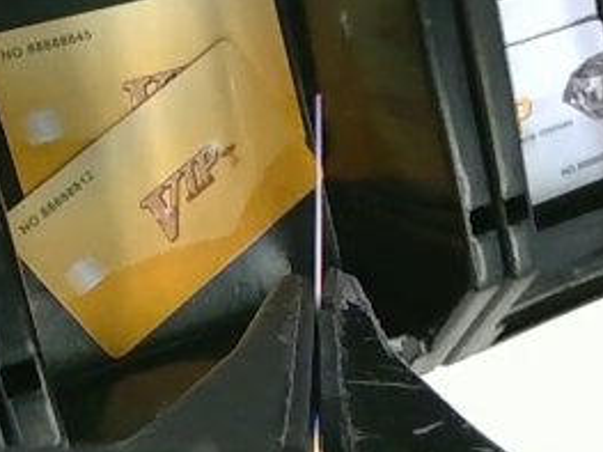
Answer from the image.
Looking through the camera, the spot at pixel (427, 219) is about 0.23 m away.
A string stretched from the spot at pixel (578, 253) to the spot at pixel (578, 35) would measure 0.08 m.
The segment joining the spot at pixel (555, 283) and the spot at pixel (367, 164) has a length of 0.07 m.
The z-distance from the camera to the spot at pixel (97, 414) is 0.24 m.
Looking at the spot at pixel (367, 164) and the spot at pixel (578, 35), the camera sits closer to the spot at pixel (367, 164).
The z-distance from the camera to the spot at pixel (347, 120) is 0.26 m.
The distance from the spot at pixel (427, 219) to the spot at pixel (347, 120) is 0.04 m.
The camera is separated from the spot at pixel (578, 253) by 0.28 m.
